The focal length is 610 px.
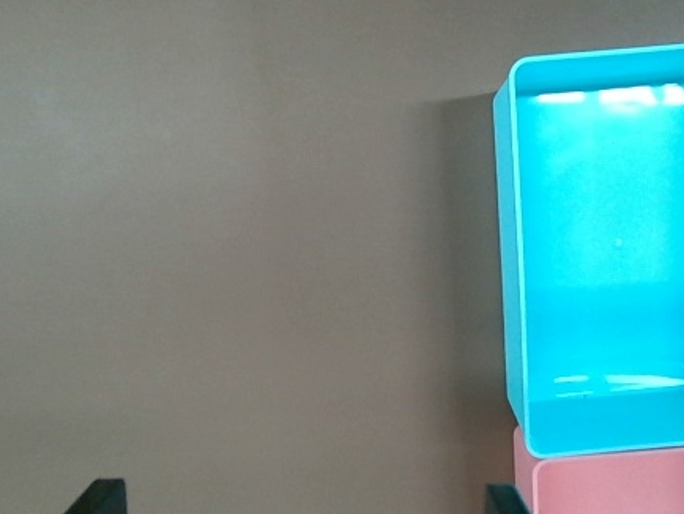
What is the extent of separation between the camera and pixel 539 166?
566 mm

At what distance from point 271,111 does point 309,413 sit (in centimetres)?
29.1

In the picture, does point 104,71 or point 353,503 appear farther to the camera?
point 353,503

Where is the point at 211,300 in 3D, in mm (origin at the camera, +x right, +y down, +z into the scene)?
(-124, 42, 585)

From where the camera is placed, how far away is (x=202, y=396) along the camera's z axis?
0.59 metres

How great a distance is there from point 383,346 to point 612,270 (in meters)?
0.23

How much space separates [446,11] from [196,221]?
0.30m

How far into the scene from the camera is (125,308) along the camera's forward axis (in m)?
0.59

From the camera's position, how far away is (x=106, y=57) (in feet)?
1.85

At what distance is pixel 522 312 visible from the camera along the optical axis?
0.48m

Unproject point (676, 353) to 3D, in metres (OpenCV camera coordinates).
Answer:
(0.325, 0.094, 0.581)

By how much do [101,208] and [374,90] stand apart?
0.28m

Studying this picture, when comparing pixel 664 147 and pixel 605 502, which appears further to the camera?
pixel 605 502

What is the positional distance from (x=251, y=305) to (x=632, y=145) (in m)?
0.39

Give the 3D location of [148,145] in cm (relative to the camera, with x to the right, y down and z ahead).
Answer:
(-17.9, -10.3, 57.1)

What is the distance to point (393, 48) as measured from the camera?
557 millimetres

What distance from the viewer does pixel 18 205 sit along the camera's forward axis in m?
0.58

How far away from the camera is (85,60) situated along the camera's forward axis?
0.56 metres

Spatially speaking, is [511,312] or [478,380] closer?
[511,312]

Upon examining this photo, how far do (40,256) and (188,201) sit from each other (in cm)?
15.3

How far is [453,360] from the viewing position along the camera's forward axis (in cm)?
58.7
